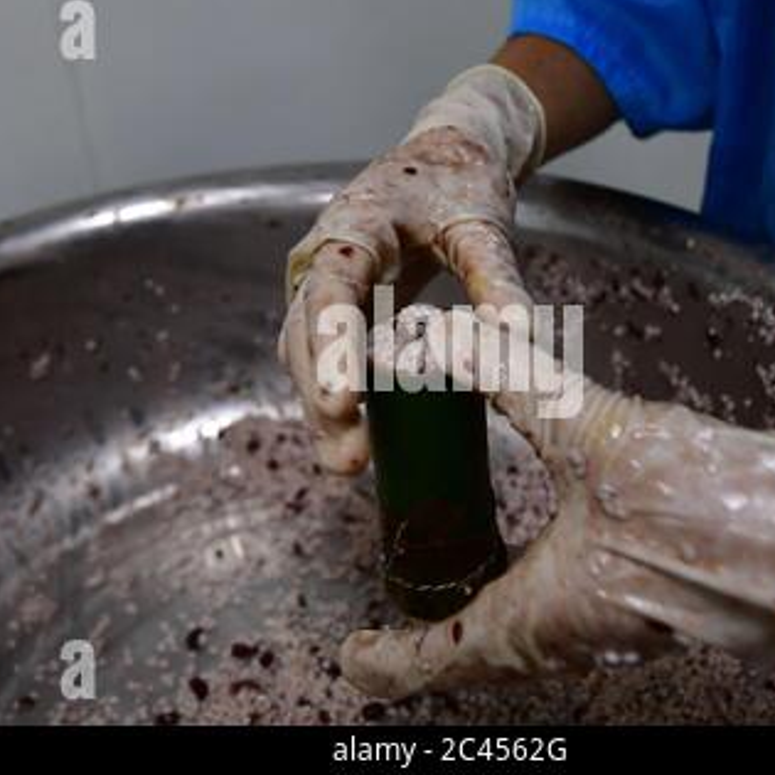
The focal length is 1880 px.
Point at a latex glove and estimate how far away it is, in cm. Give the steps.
Pixel: (412, 232)
Edges: (303, 404), (515, 79)
Size in the image = √((515 - 303)² + (404 - 79)²) = 388 px
Physical size ≈ 19.0 cm
Depth = focal length × physical size / size in the image = 1880 × 19.0 / 388 = 92.1 cm
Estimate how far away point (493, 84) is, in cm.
102.3
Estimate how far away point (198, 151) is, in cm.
128.7
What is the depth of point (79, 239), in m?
1.113
